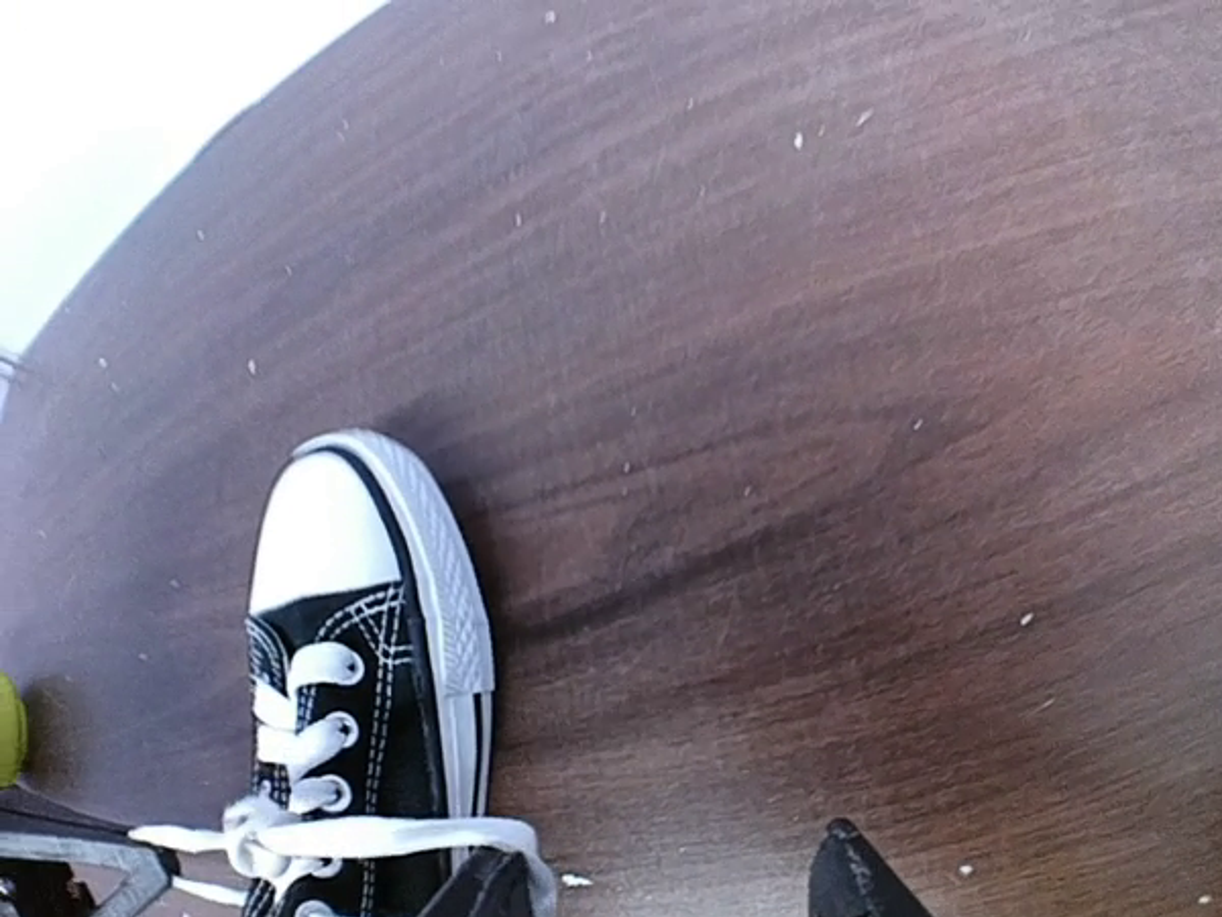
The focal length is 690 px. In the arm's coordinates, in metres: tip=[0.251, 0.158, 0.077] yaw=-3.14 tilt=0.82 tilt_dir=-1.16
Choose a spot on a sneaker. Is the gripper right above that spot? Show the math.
Sneaker: pixel (363, 704)
Spot straight below the gripper: (789, 796)
Gap right in the image ≈ -0.098 m
Gap up in the image ≈ 0.021 m
Image right, in the arm's axes = (cos(yaw), sin(yaw)) = (cos(-3.14), sin(-3.14)) = (-1.000, -0.002)
Image up, in the arm's axes = (-sin(yaw), cos(yaw)) = (0.002, -1.000)
Move = gap right × image right + gap up × image up = -0.098 × (-1.000, -0.002) + 0.021 × (0.002, -1.000) = (0.098, -0.021) m
Target = tip + move = (0.251, 0.158) + (0.098, -0.021) = (0.349, 0.137) m
Length of the move = √(0.098² + (-0.021)²) = 0.100 m
Lined up (within 0.02 m)? 0.100 ≥ 0.02, so no
